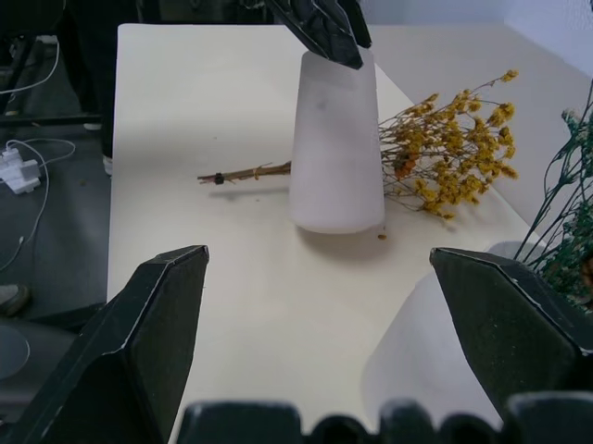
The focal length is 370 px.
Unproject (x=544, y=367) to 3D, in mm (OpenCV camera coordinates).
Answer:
(44, 26, 63)

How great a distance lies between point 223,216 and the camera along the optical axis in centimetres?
33.9

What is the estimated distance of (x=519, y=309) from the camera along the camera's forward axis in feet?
0.226

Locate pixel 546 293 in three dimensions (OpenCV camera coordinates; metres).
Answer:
(0.048, 0.014, 0.068)

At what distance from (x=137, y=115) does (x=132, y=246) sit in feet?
0.675

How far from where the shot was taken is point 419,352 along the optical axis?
173 millimetres

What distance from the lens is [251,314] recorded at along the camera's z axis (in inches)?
10.89

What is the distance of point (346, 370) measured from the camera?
0.844 ft

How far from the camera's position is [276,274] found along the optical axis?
0.304m

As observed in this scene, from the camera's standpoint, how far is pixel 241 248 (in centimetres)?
31.7

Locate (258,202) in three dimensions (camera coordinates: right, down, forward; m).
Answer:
(-0.033, -0.019, 0.358)

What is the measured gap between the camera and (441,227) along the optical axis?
37.0 centimetres

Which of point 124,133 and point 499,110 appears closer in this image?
point 499,110

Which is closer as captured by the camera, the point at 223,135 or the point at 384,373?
the point at 384,373

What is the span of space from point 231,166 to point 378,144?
17.1 centimetres

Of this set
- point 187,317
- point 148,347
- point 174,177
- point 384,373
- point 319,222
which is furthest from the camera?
point 174,177

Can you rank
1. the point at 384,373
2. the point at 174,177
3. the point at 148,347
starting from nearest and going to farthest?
the point at 148,347, the point at 384,373, the point at 174,177

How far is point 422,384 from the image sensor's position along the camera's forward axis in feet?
0.582

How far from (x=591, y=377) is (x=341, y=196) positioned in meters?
0.222

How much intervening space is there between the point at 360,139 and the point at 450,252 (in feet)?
0.604

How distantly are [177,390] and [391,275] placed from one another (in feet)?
0.879

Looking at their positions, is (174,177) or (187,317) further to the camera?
(174,177)
